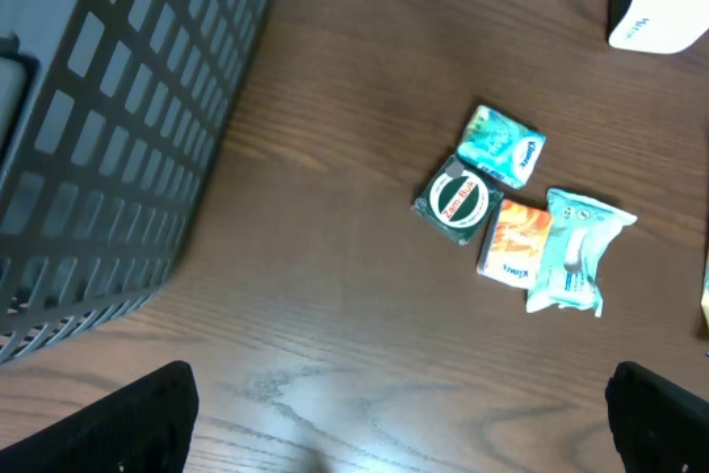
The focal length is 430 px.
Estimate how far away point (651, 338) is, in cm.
43.3
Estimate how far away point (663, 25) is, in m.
0.41
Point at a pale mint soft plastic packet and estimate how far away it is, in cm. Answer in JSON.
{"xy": [588, 222], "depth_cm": 40.0}
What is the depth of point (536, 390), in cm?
42.0
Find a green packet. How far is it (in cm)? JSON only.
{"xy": [457, 201], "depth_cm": 40.2}
